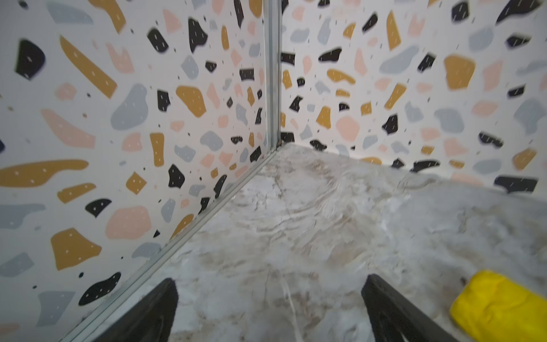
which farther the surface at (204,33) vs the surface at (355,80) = the surface at (355,80)
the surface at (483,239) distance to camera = 28.3 cm
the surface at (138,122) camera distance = 26.2 cm
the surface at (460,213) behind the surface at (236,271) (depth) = 7.2 cm
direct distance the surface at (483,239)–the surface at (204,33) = 52.7 cm
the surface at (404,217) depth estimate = 32.1 cm
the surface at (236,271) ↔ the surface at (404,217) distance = 28.5 cm
